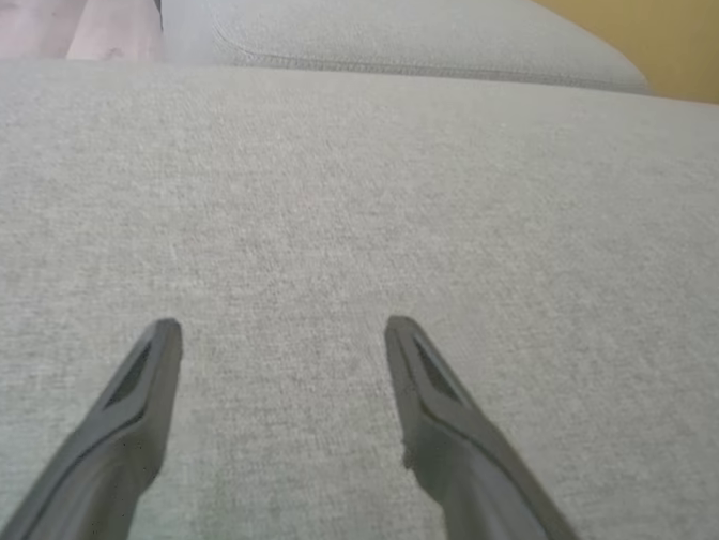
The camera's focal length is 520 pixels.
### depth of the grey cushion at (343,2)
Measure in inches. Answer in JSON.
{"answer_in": 23.3}

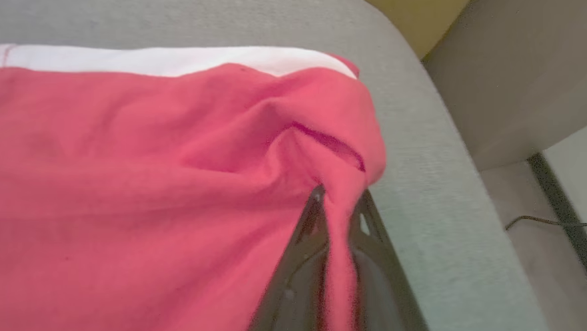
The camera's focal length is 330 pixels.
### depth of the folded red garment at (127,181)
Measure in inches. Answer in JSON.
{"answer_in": 5.5}

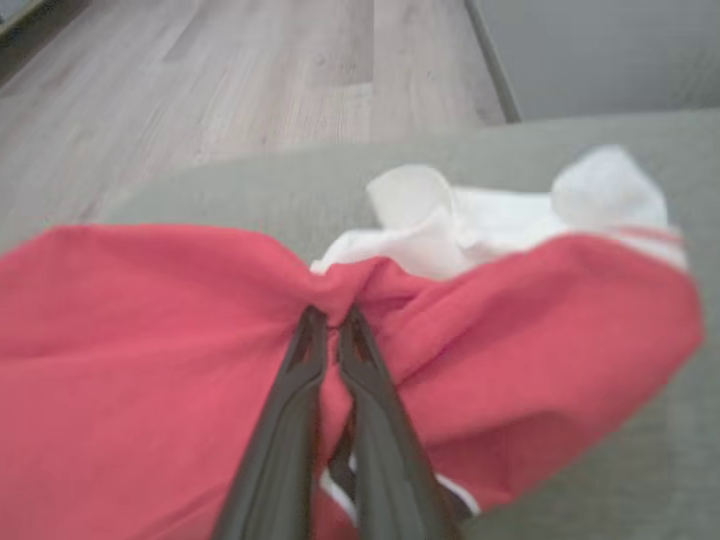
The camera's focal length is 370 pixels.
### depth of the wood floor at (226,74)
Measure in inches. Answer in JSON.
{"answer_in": 46.3}

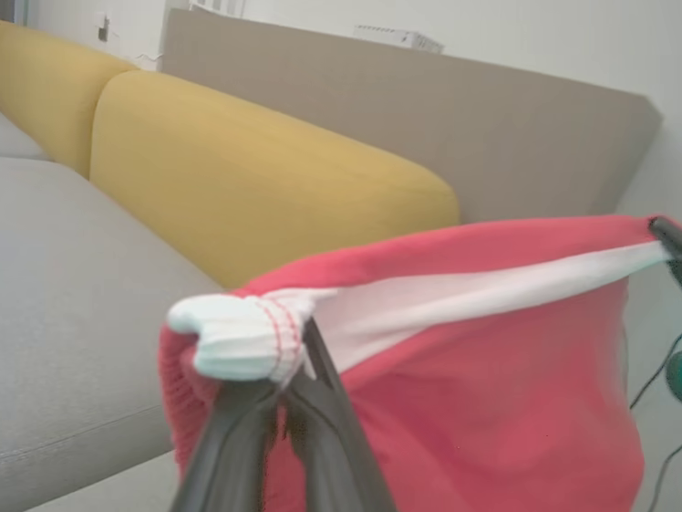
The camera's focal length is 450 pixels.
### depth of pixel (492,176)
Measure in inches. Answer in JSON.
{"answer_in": 37.1}

